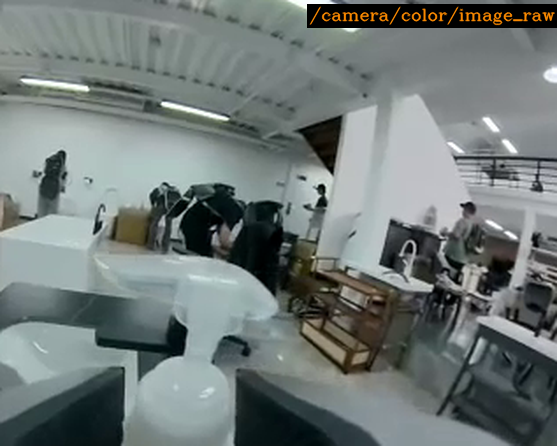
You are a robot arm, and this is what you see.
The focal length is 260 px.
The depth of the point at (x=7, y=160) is 11.1 feet.
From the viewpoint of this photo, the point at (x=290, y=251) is 13.4 feet away.
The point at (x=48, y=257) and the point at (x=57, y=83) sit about 11.9 feet from each other.
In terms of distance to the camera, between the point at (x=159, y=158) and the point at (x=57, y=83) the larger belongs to the point at (x=159, y=158).
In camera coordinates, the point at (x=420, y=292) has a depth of 7.5 feet.
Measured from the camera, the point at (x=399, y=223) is 10.2 feet away.
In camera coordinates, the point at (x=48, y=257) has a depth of 5.0 feet.
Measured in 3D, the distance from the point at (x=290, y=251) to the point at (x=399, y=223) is 5.2 feet.
